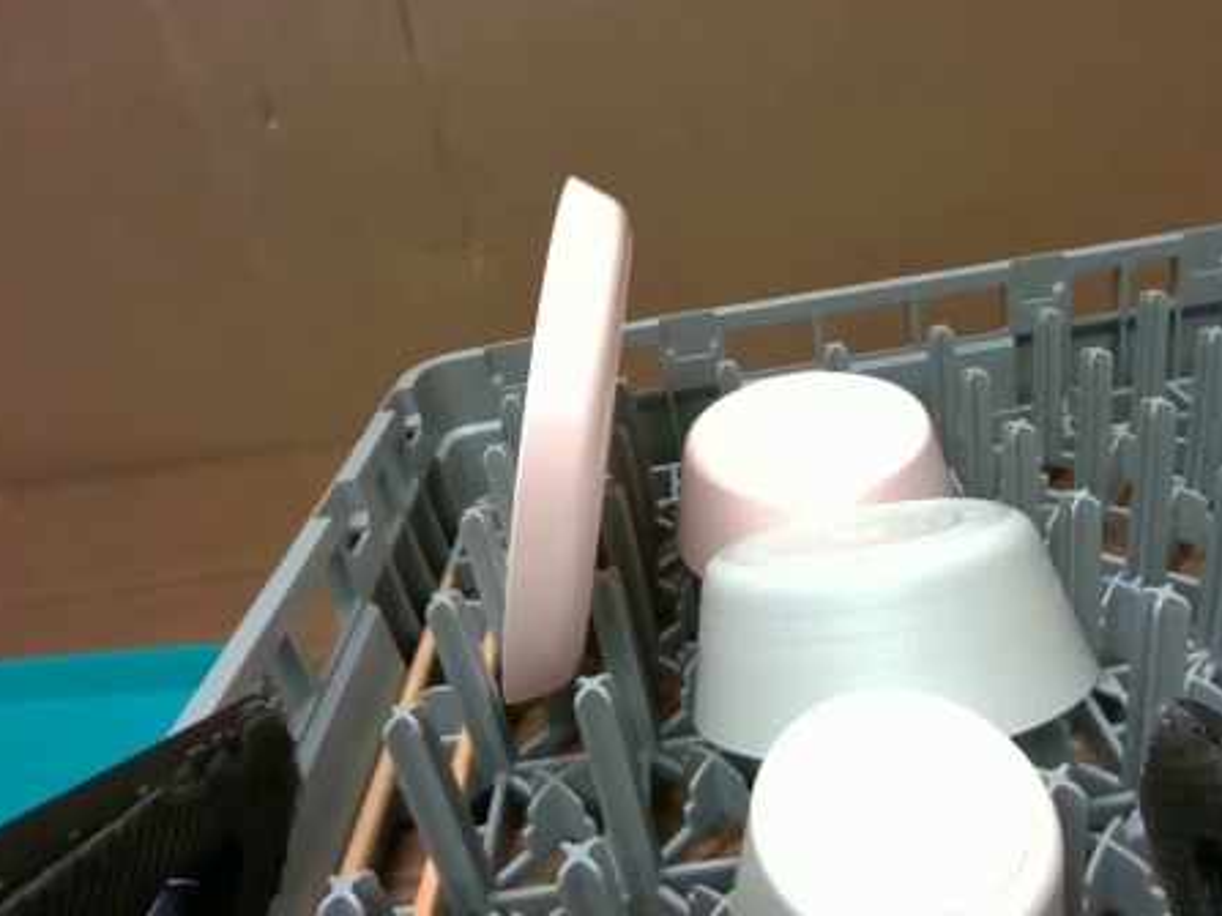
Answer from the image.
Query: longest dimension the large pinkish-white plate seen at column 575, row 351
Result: 0.155 metres
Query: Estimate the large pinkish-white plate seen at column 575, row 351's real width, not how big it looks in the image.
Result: 0.023 metres
